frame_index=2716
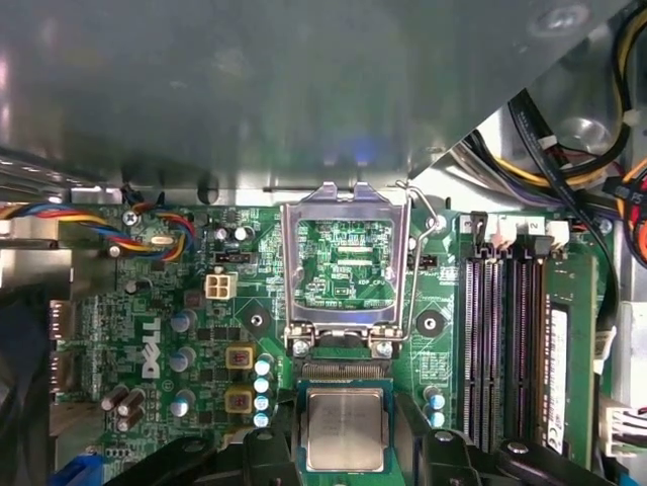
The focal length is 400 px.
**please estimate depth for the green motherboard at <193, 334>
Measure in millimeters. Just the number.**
176

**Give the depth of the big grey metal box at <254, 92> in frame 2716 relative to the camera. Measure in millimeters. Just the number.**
69

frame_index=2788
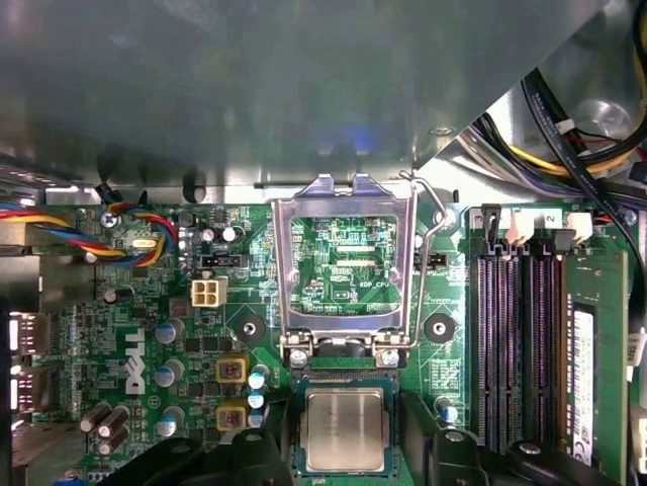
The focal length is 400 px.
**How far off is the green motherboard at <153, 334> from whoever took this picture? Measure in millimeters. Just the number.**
160

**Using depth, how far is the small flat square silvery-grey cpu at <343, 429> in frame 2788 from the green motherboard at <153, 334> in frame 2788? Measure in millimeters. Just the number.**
84

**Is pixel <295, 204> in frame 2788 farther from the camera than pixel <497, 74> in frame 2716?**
Yes.

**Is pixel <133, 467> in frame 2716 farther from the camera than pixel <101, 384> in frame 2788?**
No.

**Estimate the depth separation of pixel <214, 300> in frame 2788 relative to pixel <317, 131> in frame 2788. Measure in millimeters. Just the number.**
59

